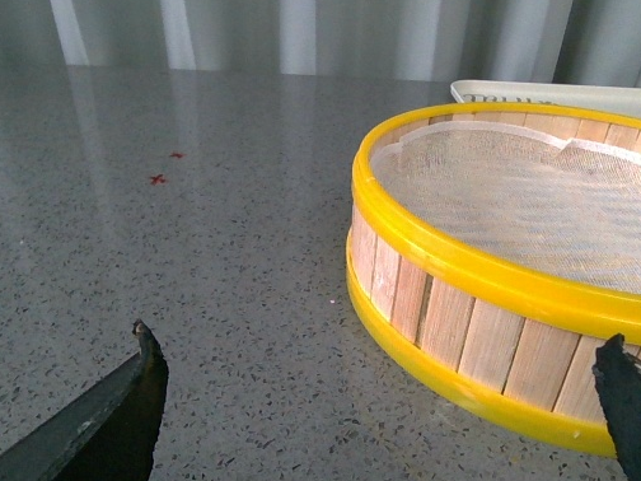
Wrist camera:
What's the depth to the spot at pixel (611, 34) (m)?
0.650 m.
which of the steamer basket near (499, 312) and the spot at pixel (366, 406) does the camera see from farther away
The spot at pixel (366, 406).
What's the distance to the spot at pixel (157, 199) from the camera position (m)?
0.351 m.
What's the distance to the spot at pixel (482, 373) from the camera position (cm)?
18.7 cm.
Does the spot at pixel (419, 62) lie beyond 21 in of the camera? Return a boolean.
True
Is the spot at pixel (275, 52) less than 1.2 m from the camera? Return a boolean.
True
